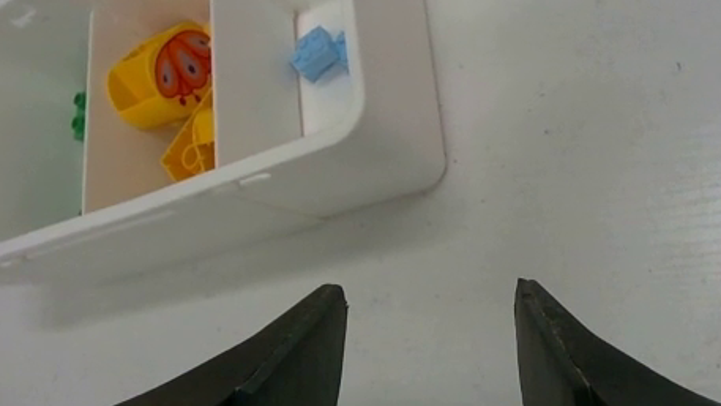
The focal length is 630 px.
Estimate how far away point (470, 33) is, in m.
0.30
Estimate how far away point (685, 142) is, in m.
0.25
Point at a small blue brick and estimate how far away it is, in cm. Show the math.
Pixel: (316, 52)
Edges: (300, 39), (329, 68)
Size in the image = sqrt((329 - 300)^2 + (68 - 39)^2) = 41 px
Actual size ≈ 2.0 cm
Distance = focal length * actual size / size in the image = 630 * 2.0 / 41 = 30.7 cm
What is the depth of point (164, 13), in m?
0.33
